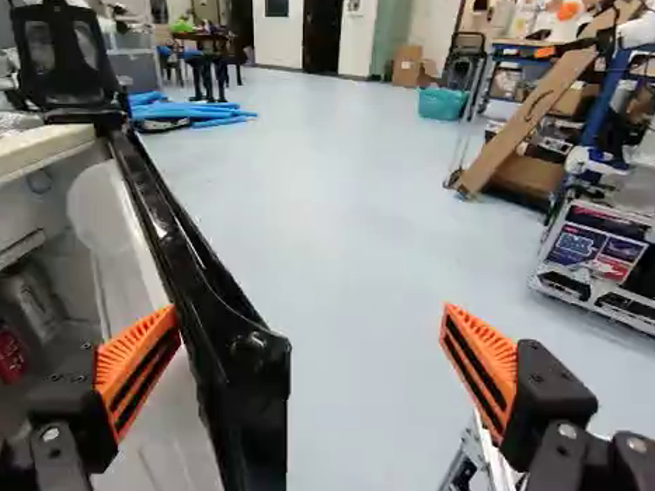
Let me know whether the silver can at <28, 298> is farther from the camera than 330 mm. yes
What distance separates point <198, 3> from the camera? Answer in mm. 6969 mm
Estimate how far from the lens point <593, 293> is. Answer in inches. 52.7 in
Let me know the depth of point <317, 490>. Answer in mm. 761 mm
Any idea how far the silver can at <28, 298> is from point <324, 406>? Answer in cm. 73.2 cm
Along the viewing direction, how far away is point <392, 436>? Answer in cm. 88.5 cm
